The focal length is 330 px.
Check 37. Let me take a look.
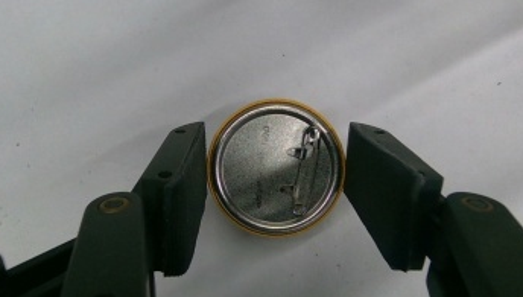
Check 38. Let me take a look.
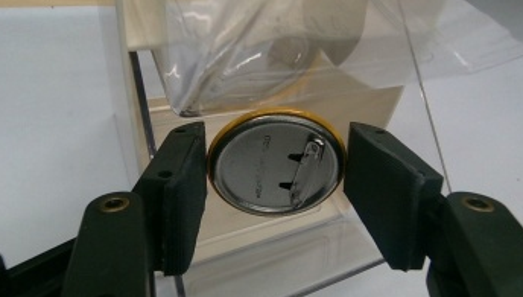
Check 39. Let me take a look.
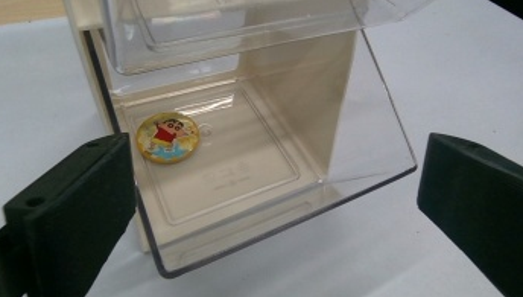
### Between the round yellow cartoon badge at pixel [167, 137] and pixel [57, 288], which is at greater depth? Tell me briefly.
The round yellow cartoon badge at pixel [167, 137].

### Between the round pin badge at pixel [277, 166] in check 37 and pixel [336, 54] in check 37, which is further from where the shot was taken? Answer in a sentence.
The farther one is pixel [336, 54] in check 37.

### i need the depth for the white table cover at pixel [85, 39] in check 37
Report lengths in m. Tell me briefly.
0.124 m.

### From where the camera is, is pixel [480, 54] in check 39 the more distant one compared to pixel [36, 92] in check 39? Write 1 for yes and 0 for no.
1

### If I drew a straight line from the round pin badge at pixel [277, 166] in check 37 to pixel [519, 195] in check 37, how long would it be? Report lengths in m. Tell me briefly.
About 0.100 m.

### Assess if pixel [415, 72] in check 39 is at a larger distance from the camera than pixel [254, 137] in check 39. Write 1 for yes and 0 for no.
1

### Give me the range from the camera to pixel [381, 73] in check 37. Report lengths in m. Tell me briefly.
Depth: 0.131 m.

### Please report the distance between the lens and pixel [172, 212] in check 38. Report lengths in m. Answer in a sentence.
The depth is 0.074 m.

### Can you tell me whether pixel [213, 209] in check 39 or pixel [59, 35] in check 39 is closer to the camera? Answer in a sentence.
Pixel [213, 209] in check 39 is closest.

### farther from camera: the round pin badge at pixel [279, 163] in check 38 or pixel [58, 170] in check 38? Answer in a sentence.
The farther one is pixel [58, 170] in check 38.

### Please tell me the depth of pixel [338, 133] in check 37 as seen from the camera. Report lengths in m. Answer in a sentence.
It's 0.125 m away.

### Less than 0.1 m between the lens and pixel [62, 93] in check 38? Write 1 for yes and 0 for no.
0

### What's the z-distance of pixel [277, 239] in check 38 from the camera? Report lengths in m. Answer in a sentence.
I'd estimate 0.212 m.

